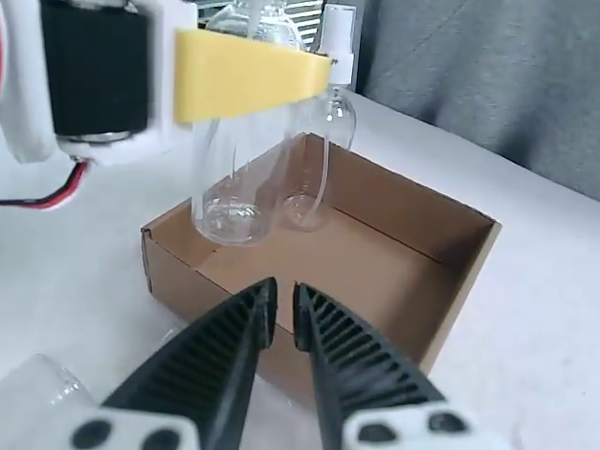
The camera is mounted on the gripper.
[request] How much distance separates the camera from the spot at pixel <72, 239> in mm? Leave out the unit.
[reply] 270
[request] Quick check: how far is the spot at pixel <265, 440> from the spot at pixel <420, 134> in mm? Leave out the unit.
[reply] 363
[request] How far is the spot at pixel <56, 256> from me, looking through this camera in mm? Leave out the unit.
[reply] 259
[request] Give me the depth of the spot at pixel <335, 160>. Answer in mm. Leave out the unit.
[reply] 307
[request] the spot at pixel <9, 337> further than 100 millimetres from cam
[reply] Yes.
[request] Tell me the distance between the camera and the spot at pixel <382, 81>. Answer in mm. Leave out the unit.
[reply] 521
